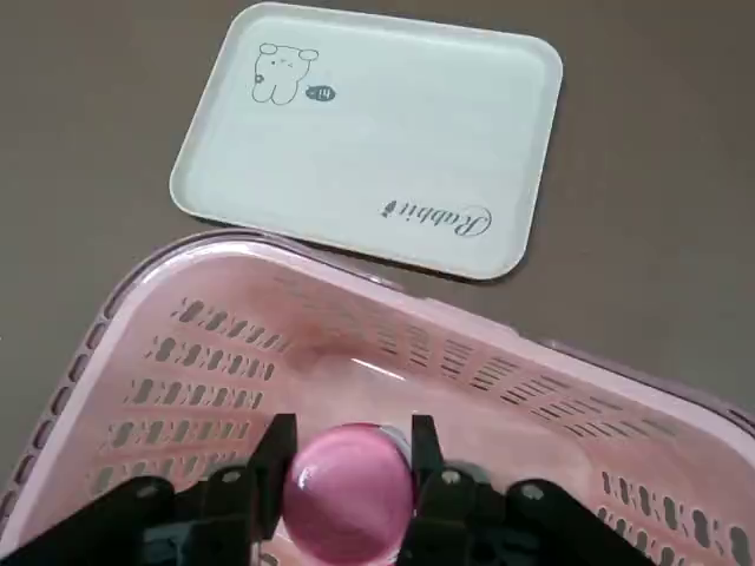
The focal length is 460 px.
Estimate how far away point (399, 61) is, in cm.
41.1
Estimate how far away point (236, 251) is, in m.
0.198
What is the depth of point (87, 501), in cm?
20.8
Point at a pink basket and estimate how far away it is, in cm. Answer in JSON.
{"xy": [237, 329], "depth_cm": 27.1}
